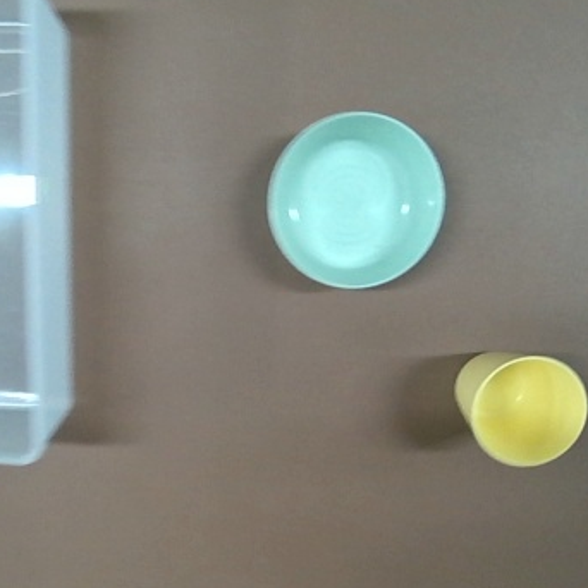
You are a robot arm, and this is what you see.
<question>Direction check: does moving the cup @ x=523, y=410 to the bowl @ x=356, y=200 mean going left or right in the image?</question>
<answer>left</answer>
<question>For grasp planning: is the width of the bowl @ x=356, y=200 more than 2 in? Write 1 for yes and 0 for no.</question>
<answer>1</answer>
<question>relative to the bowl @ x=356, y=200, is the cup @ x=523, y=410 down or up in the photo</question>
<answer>down</answer>
